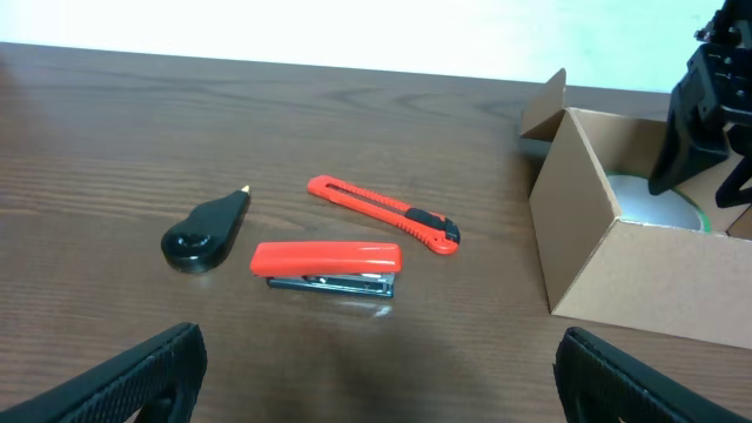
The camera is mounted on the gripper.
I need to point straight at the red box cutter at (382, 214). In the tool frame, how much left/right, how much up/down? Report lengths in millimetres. Right: 3 mm; down: 75 mm
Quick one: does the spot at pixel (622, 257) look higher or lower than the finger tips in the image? Higher
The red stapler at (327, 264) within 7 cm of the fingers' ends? No
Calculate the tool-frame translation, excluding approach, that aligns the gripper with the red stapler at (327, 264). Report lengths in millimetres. Left: 34 mm; down: 72 mm
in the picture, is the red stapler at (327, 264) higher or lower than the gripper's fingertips Higher
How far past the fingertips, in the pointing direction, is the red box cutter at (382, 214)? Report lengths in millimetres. 225 mm
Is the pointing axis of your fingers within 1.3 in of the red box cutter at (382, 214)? No
